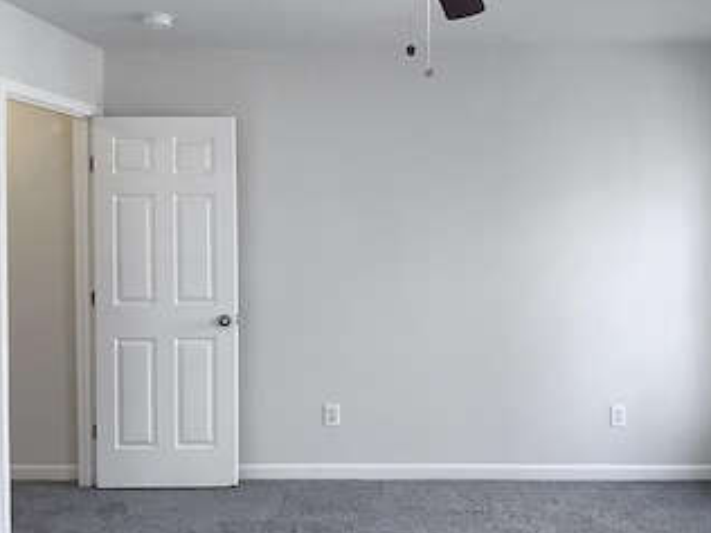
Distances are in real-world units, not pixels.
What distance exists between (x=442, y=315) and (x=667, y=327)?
48.7 inches

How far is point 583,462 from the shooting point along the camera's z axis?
4.54 metres

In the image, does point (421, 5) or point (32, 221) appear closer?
point (421, 5)

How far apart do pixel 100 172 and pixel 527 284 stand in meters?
2.37

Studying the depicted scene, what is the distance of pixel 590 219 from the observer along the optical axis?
4537 millimetres

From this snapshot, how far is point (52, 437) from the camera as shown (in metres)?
4.77

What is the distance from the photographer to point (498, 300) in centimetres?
459

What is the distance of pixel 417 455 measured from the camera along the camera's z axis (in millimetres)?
4642

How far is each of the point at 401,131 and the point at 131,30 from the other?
146 cm

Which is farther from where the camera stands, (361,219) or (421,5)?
(361,219)

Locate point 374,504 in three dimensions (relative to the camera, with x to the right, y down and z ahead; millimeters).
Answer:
(100, 1214, 4202)

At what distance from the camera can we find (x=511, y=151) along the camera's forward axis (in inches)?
181

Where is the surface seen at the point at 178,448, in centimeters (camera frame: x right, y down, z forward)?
(-95, 99, 455)

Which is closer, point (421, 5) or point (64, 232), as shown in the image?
point (421, 5)

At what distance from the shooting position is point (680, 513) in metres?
3.95

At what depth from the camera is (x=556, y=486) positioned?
4.44 m

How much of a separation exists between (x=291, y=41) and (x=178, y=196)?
3.30 feet

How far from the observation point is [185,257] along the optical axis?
180 inches

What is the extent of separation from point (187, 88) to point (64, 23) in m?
0.79

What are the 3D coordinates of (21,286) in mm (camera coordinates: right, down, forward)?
(-1842, 121, 4791)

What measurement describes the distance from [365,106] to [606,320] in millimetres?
1767
